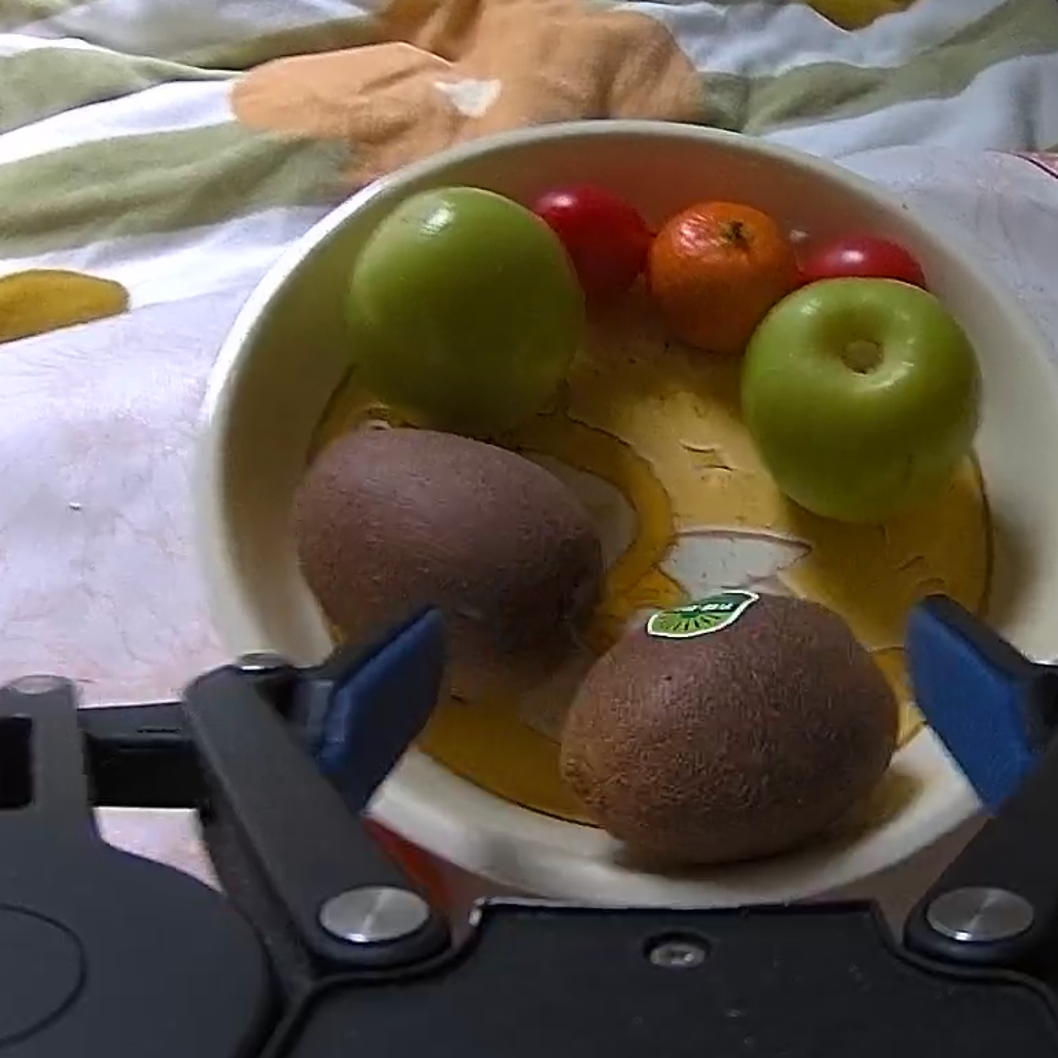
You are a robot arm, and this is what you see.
**What's the actual width across the kiwi at [735, 739]? Roughly is fine.**
around 56 millimeters

**How far into the scene is the kiwi at [735, 739], counting from the camera? Roughly is fine.**
around 153 millimeters

**How far is the bowl at [277, 379] from where the picture was taken? Roughly is fine.**
around 221 millimeters

